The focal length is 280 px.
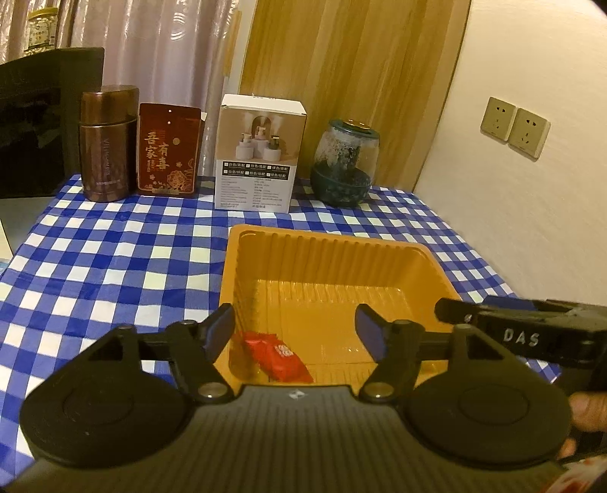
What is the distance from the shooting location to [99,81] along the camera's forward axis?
0.601m

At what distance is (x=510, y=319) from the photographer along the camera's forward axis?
0.397 feet

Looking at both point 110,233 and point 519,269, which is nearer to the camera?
point 110,233

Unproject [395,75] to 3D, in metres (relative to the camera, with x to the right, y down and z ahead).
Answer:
(0.226, -0.374, 0.538)

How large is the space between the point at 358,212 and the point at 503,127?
387 millimetres

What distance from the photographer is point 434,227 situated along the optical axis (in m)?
0.601

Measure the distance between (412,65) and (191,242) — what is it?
60.6 cm

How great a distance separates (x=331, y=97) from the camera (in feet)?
1.782

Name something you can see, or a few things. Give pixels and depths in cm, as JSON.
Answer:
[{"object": "red snack packet", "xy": [279, 355], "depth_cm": 24.2}, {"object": "blue-checked desk", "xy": [114, 266], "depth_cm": 31.1}]

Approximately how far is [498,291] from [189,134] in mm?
627

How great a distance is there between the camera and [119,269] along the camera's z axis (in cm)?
30.8

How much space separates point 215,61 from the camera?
1.086 m

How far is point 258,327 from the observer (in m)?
0.299

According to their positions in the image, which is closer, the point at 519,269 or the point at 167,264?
the point at 167,264

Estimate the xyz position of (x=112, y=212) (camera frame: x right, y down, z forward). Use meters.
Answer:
(-0.303, -0.045, 0.397)

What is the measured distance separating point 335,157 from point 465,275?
0.334 m

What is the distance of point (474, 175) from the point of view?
550 mm

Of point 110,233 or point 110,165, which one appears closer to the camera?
point 110,233
